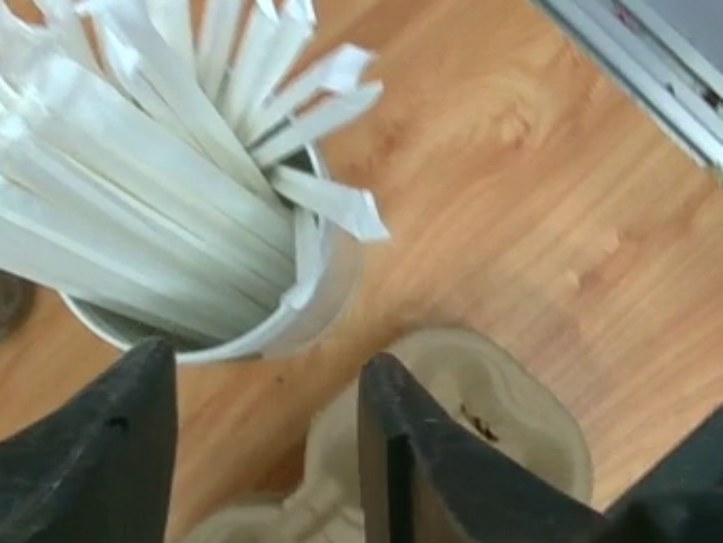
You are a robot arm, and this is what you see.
Q1. Say which is more distant from the camera: the surface at (x=548, y=32) or the surface at (x=174, y=84).
A1. the surface at (x=548, y=32)

Q2. What is the depth value of the surface at (x=376, y=279)?
A2. 458 millimetres

Q3. depth of the surface at (x=520, y=422)
A3. 379 millimetres

Q4. Give the range difference of the surface at (x=40, y=313) relative to the surface at (x=145, y=518).
A4. 346 millimetres

